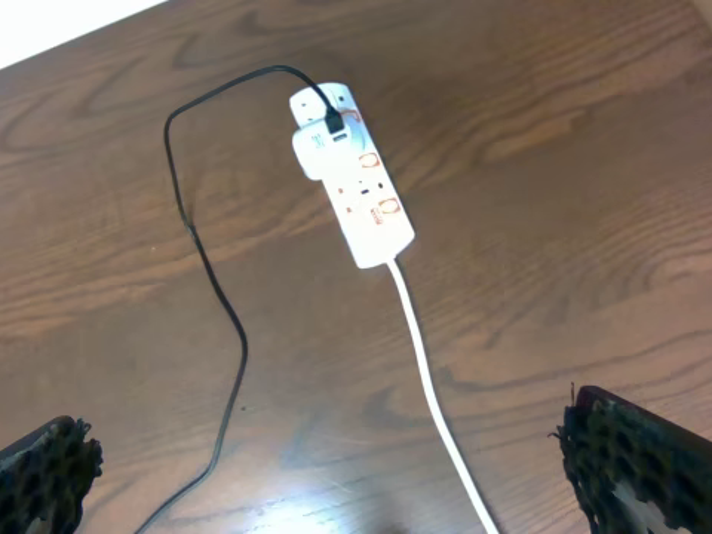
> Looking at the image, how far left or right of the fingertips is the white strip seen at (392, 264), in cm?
right by 8.1 cm
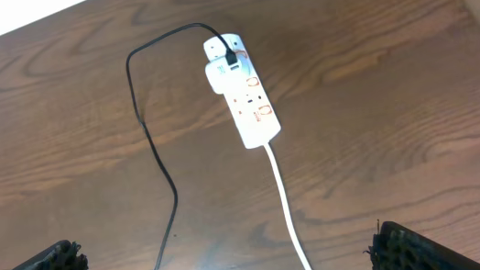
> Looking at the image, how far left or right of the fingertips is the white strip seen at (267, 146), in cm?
right by 8.1 cm
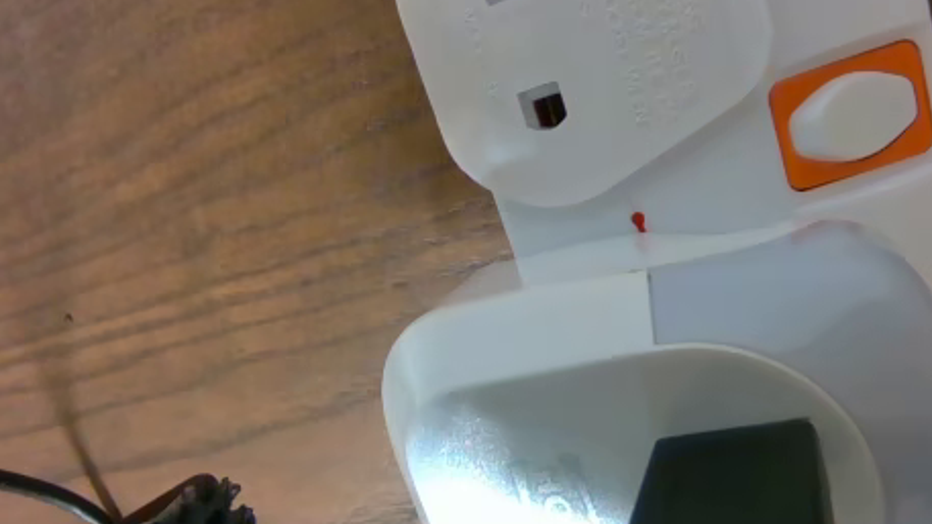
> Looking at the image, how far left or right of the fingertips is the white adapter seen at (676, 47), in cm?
right by 1.8 cm
